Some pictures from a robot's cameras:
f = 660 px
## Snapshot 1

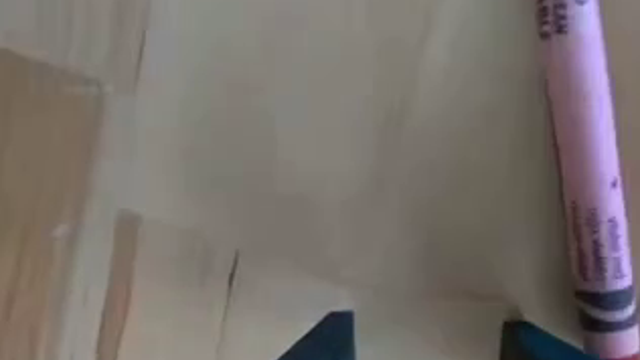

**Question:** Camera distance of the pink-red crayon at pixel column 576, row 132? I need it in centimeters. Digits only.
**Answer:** 8.8

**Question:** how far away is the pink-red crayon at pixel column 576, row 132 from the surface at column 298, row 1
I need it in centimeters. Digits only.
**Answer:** 4.6

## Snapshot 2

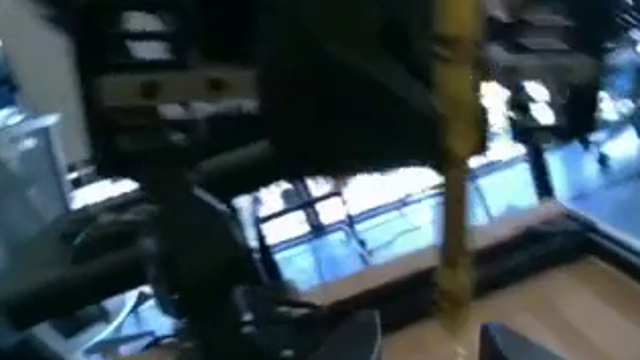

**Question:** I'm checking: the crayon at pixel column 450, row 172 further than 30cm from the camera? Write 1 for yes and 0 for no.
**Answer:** 0

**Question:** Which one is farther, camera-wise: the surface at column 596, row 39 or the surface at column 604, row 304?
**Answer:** surface at column 604, row 304

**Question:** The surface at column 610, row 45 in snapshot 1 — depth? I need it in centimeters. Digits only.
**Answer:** 8.9

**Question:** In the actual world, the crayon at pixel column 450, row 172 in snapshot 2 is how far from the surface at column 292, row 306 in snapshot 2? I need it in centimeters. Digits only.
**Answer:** 53.2

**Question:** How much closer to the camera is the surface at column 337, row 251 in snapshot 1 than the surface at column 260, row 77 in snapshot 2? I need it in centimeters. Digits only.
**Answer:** 9.2

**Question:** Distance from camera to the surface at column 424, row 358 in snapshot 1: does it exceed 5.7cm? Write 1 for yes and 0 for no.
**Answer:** 1

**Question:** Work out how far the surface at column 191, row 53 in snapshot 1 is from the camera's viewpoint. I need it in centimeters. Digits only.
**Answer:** 11.2

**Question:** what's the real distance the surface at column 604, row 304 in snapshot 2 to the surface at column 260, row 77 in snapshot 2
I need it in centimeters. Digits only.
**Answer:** 43.7

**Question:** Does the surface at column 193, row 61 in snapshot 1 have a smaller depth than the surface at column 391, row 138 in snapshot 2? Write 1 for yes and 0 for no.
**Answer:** 1

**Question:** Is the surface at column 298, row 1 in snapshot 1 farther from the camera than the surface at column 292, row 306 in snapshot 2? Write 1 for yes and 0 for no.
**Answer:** 0

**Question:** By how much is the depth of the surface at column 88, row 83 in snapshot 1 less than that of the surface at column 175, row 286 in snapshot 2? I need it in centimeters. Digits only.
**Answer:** 44.6

